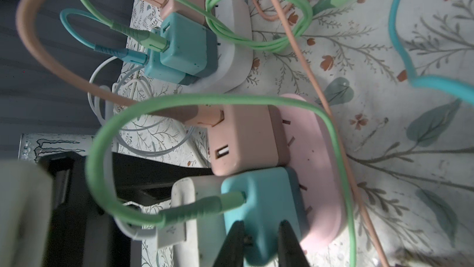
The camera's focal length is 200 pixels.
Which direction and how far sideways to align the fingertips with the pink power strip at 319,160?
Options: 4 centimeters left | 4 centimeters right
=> 4 centimeters right
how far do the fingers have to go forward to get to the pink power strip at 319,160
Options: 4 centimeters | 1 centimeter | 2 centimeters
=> 4 centimeters
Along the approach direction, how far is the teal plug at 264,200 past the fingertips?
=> 1 centimeter
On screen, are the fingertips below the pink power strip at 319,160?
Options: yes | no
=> yes
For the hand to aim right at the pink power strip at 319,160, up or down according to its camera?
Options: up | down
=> up
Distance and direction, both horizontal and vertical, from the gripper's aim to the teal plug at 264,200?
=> 0 centimeters right / 1 centimeter up
